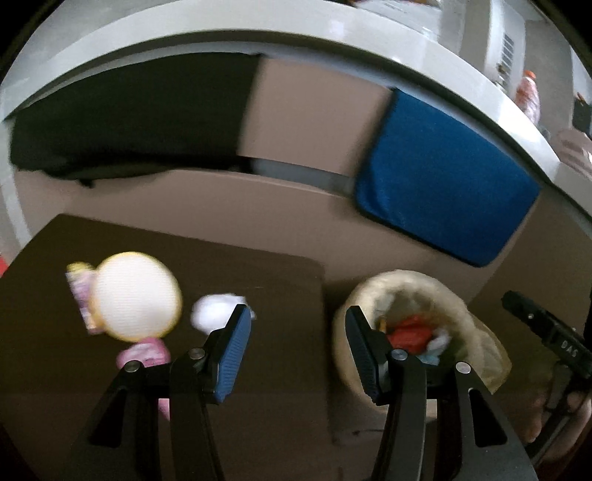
Q: Give me the range from the camera to the point at (229, 404). Reply in plain English.
A: The z-distance from the camera to the point at (229, 404) is 16.6 cm.
Q: What's the depth of the point at (167, 410) in this frame? Reply in plain English.
A: From the lens, the point at (167, 410) is about 13.4 cm away.
Q: At what distance from the camera does the point at (451, 300) appear? Reply in plain English.
A: Judging by eye, the point at (451, 300) is 30.6 cm from the camera.
Q: From the camera, how far is the point at (386, 255)? Reply in plain English.
A: The estimated depth of the point at (386, 255) from the camera is 34.3 cm.
Q: From the camera's point of view, is the point at (137, 261) or the point at (445, 231) farther away? Reply in plain English.
A: For the point at (445, 231) versus the point at (137, 261), the deeper object is the point at (445, 231).
Q: Find the depth of the point at (313, 375). Reply in plain English.
A: Measured from the camera, the point at (313, 375) is 20.9 cm away.
